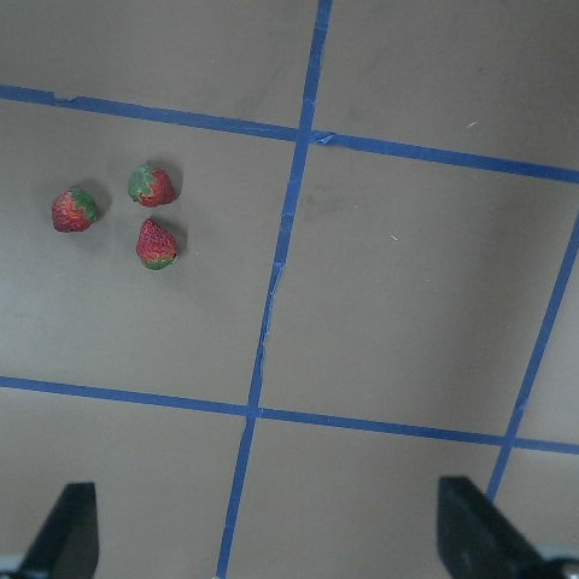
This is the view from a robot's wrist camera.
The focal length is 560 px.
The gap between the jaw tips and the strawberry at (x=156, y=246) is about 11.2 inches.
